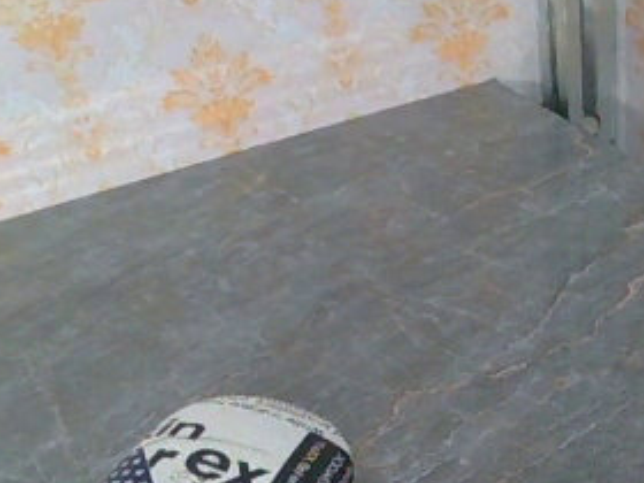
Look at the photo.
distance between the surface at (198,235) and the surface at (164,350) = 0.095 metres.
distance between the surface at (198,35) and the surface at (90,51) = 0.055 metres.
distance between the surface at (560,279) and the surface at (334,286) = 0.090 metres.
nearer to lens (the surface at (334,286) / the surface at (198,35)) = The surface at (334,286).
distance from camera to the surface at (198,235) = 0.432 metres.
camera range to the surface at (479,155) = 0.456 metres.
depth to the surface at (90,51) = 0.475 metres.
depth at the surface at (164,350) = 0.348 metres.
